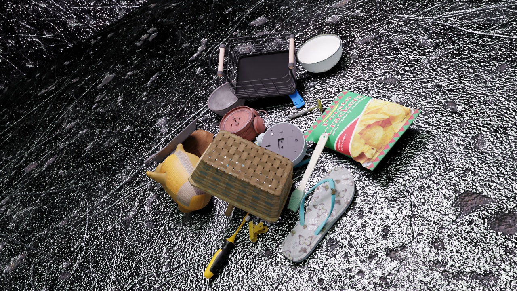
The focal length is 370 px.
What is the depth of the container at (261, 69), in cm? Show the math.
Opposite edges: (218, 64), (296, 64)
True size across the view ≈ 24.7 cm
Apparent size = 296 − 218 = 78 px
Depth = focal length × true size ÷ apparent size = 370 × 24.7 ÷ 78 = 117.2 cm
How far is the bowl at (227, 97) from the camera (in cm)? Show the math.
Opposite edges: (221, 85), (242, 105)
True size across the view ≈ 10.5 cm
Apparent size = √((242 − 221)² + (105 − 85)²) = 29 px
Depth = focal length × true size ÷ apparent size = 370 × 10.5 ÷ 29 = 134.0 cm
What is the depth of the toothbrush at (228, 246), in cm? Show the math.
Opposite edges: (248, 214), (205, 278)
True size across the view ≈ 19.5 cm
Apparent size = √((248 − 205)² + (278 − 214)²) = 77 px
Depth = focal length × true size ÷ apparent size = 370 × 19.5 ÷ 77 = 93.7 cm
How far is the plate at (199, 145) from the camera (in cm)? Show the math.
Opposite edges: (206, 131), (189, 152)
True size across the view ≈ 9.5 cm
Apparent size = √((206 − 189)² + (152 − 131)²) = 27 px
Depth = focal length × true size ÷ apparent size = 370 × 9.5 ÷ 27 = 130.2 cm
